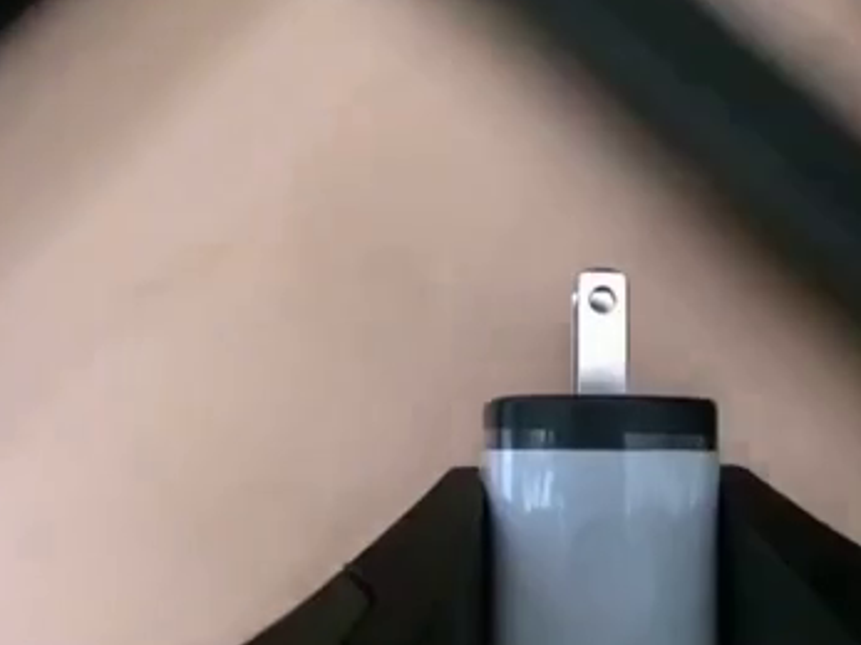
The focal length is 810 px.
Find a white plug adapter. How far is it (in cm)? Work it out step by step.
Position in the image: (604, 574)
Edge pixels: (484, 480), (718, 483)
Apparent span = √((718 - 484)² + (483 - 480)²) = 234 px
Real span ≈ 2.8 cm
Depth = focal length · real span / apparent span = 810 · 2.8 / 234 = 9.7 cm
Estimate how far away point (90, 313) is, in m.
0.128
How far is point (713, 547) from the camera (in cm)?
9.1
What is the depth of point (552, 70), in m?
0.128
